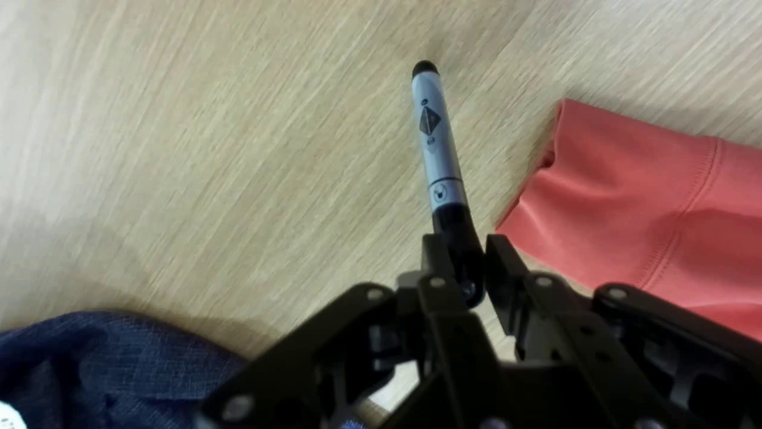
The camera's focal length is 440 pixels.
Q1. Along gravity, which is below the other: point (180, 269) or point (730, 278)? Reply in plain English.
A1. The one that's lower is point (180, 269).

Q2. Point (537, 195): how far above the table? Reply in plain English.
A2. Point (537, 195) is 1.7 cm above the table.

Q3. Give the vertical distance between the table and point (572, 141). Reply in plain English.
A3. Measured up from the table, point (572, 141) is at 1.7 cm.

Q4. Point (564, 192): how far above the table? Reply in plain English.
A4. Measured up from the table, point (564, 192) is at 1.8 cm.

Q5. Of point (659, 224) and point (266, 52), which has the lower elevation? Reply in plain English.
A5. Of point (659, 224) and point (266, 52), point (266, 52) is lower.

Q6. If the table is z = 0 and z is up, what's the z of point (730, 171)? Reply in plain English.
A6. Relative to the table, the height of point (730, 171) is 1.9 cm.

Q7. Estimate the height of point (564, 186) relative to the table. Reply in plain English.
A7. Measured up from the table, point (564, 186) is at 1.9 cm.

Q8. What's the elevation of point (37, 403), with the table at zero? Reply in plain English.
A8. Point (37, 403) is 5.7 cm above the table.

